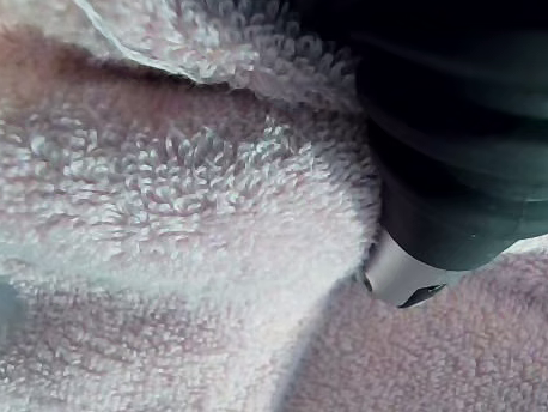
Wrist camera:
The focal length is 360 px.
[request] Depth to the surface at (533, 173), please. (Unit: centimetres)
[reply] 5.9
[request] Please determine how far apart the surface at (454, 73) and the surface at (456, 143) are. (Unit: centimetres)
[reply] 2.1
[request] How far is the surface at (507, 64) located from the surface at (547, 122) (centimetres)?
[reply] 1.2
